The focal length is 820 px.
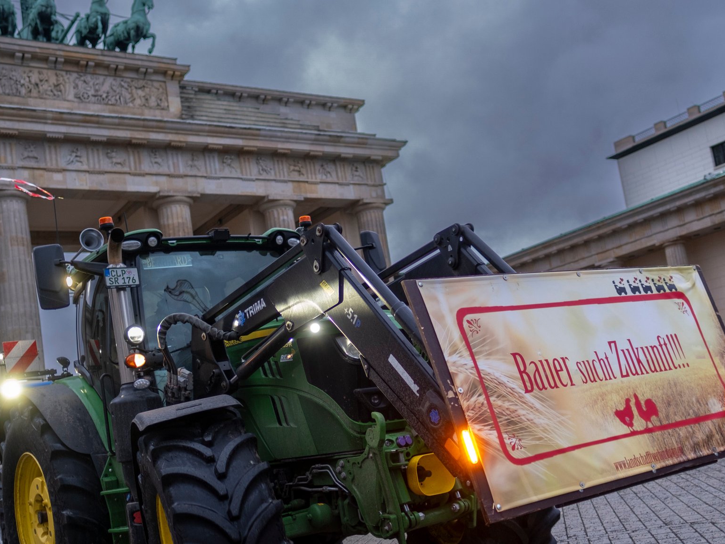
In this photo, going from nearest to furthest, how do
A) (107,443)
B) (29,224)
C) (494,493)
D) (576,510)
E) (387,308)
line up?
1. (494,493)
2. (387,308)
3. (107,443)
4. (576,510)
5. (29,224)

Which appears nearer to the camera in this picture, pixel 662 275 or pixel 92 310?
pixel 662 275

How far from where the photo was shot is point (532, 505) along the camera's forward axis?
3.55 metres

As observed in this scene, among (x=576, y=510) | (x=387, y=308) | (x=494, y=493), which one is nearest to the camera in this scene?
(x=494, y=493)

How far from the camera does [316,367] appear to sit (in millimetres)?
4688

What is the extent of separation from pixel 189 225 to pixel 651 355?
27.7 metres

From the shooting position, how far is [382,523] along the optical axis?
13.5ft

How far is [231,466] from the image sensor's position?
14.1 ft

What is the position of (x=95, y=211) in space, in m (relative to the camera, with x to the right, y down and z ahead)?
(-11.08, -2.50, 33.66)

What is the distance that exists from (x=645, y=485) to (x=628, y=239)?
29.4 m

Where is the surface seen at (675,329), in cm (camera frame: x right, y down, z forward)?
(174, 32, 465)

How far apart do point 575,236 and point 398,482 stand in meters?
37.2

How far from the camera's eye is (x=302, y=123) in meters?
35.9

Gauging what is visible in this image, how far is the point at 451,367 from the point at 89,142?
28.1 meters

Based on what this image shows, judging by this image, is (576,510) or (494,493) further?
(576,510)

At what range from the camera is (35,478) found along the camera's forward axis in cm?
620

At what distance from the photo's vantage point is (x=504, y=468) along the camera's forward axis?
358 cm

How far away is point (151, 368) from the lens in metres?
5.26

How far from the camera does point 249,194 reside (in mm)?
32620

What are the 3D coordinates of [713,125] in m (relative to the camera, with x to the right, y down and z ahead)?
(20.79, -8.65, 49.55)

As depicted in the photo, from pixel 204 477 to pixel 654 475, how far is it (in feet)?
7.29

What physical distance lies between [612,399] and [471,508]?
3.15 ft

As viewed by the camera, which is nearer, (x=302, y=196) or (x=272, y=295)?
(x=272, y=295)
